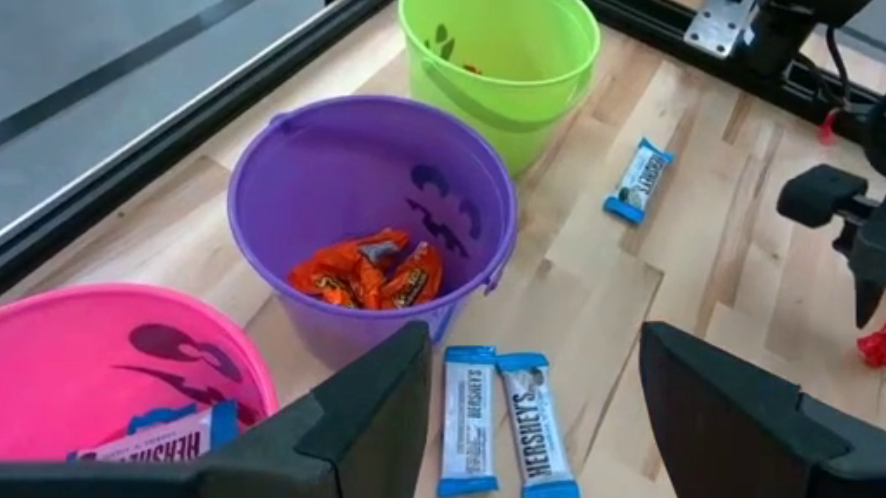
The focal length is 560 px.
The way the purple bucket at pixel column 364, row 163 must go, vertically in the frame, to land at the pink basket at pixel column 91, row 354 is down.
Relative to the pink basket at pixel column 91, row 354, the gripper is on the right.
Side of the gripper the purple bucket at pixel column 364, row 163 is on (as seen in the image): left
